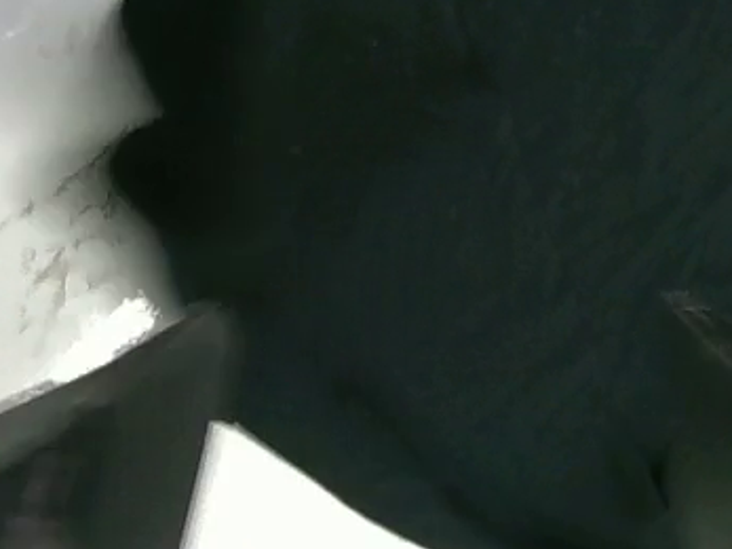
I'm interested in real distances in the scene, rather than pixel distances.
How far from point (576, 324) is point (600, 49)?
0.125 metres

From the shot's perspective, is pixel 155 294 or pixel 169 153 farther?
pixel 155 294

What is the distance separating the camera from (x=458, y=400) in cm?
32.4

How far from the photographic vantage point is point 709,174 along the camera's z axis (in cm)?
34.6

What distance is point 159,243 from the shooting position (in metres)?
0.216

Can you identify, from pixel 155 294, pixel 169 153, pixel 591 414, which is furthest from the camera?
pixel 591 414

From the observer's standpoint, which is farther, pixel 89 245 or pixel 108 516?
pixel 89 245

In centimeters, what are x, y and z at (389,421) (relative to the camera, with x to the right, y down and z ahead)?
(0.9, 5.3, 30.4)

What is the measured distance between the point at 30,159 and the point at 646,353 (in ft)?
0.985

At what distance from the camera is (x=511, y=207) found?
28.4 cm

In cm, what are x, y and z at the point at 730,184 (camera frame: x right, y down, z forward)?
(16.6, -4.1, 36.1)

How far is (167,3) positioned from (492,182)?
0.127 m

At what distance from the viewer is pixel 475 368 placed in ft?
1.048

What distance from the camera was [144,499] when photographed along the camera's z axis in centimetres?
10.7

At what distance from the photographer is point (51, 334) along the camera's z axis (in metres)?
0.213

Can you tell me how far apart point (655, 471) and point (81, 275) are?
35.4cm

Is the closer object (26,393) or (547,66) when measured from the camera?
(26,393)

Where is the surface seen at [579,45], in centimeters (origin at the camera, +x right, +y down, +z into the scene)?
(6.9, -7.5, 26.0)

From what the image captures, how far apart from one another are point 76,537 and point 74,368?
0.141m

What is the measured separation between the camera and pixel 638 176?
31.7 centimetres

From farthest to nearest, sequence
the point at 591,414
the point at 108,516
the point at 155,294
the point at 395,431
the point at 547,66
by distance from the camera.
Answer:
the point at 591,414 → the point at 395,431 → the point at 547,66 → the point at 155,294 → the point at 108,516

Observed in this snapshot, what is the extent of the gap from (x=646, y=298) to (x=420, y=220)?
0.514ft

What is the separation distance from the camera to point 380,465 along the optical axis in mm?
316
